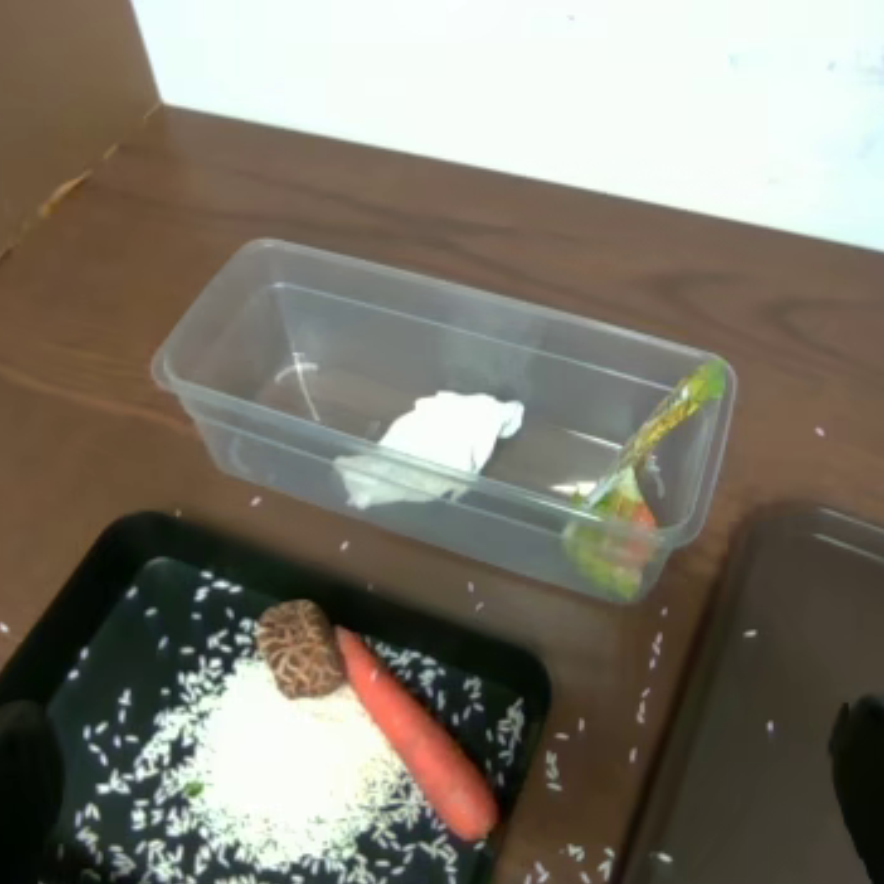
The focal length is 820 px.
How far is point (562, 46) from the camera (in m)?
0.626
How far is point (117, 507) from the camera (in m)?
0.527
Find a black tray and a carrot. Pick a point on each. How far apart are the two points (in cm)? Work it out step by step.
Black tray: at (152, 552), depth: about 49.2 cm
Carrot: at (449, 779), depth: about 39.7 cm
Gap across the image: about 20.5 cm
Depth gap = 49.2 - 39.7 = 9.5 cm
Distance = sqrt(gap across the image^2 + depth gap^2) = sqrt(20.5^2 + 9.5^2) = 22.6 cm
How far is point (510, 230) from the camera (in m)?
0.683
